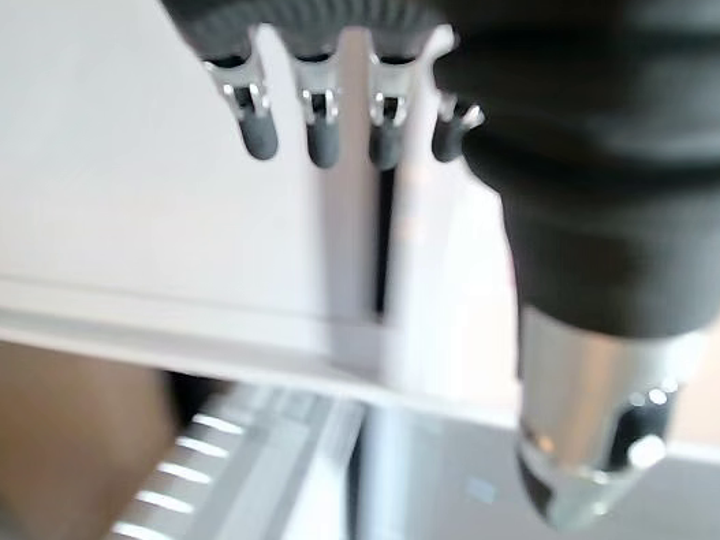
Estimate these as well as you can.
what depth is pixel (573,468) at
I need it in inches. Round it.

3 inches

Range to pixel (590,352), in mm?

64 millimetres

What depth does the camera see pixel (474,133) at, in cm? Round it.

7 centimetres

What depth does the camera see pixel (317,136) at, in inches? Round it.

7 inches

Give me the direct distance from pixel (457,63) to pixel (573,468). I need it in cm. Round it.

7 centimetres

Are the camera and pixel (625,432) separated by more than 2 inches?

yes

